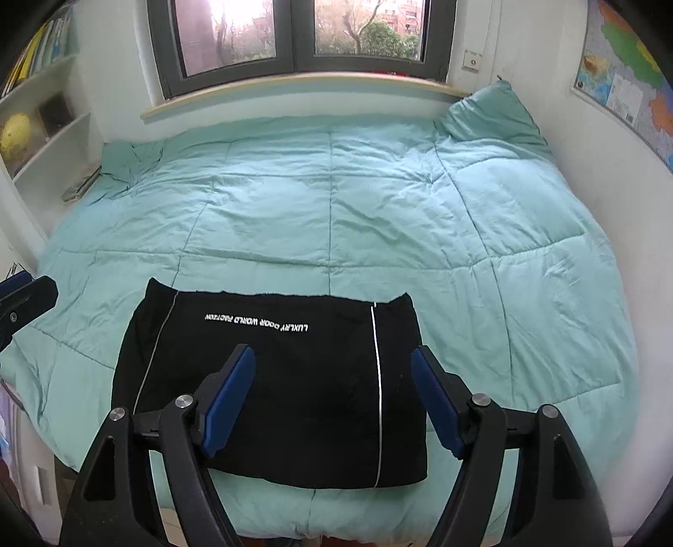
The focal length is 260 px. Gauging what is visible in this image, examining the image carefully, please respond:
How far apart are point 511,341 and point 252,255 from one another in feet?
1.87

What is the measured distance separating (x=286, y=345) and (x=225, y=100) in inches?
36.77

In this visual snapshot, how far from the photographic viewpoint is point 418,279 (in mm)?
516

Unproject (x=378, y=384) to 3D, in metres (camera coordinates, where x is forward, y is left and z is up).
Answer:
(0.349, -0.062, -0.151)

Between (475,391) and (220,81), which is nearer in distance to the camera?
(475,391)

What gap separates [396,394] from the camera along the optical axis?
0.33 m

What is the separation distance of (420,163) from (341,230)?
384mm

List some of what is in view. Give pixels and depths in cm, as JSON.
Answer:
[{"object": "folded garment", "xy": [274, 378], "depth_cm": 38.5}, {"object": "bed", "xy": [336, 219], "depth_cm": 61.7}]

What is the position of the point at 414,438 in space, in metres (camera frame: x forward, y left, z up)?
(0.291, -0.108, -0.214)

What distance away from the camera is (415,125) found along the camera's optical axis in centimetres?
77.8

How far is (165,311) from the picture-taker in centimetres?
44.2

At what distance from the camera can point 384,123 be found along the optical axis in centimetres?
78.8

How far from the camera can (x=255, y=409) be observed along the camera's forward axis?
0.35m

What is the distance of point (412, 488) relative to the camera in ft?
0.91

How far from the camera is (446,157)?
70.6 centimetres

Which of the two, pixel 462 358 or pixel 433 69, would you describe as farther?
pixel 433 69

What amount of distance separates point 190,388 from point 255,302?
0.652ft

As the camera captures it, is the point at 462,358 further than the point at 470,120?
No
